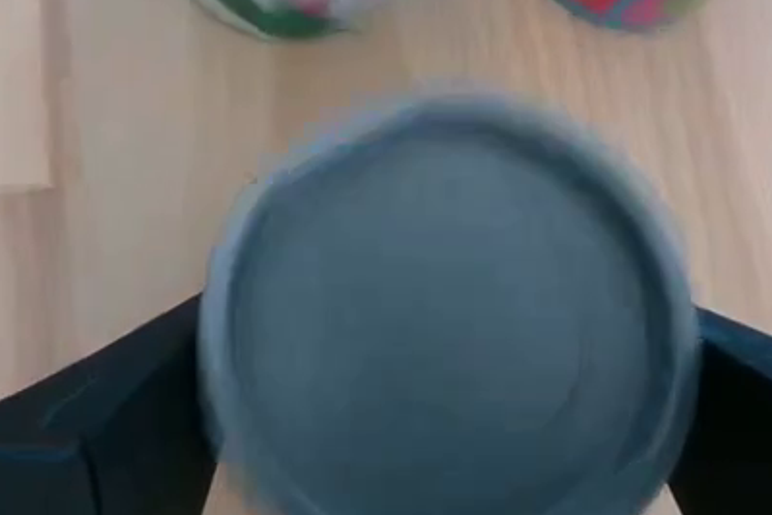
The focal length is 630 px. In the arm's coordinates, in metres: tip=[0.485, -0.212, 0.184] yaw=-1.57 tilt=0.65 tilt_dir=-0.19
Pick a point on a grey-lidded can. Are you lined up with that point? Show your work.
Grey-lidded can: pixel (449, 318)
Where the gripper would land if it went straight down: (438, 301)
Offset right in the image: about -0.003 m
Offset up in the image: about -0.005 m
Image right, in the arm's axes = (cos(yaw), sin(yaw)) = (cos(-1.57), sin(-1.57)) = (0.001, -1.000)
Image up, in the arm's axes = (-sin(yaw), cos(yaw)) = (1.000, 0.001)
Move = offset right * image right + offset up * image up = -0.003 * (0.001, -1.000) + (-0.005) * (1.000, 0.001) = (-0.005, 0.003) m
Target = tip + move = (0.485, -0.212) + (-0.005, 0.003) = (0.480, -0.209) m
Distance to move = sqrt((-0.005)^2 + 0.003^2) = 0.006 m
Lined up (within 0.02 m)? 0.006 < 0.02, so yes
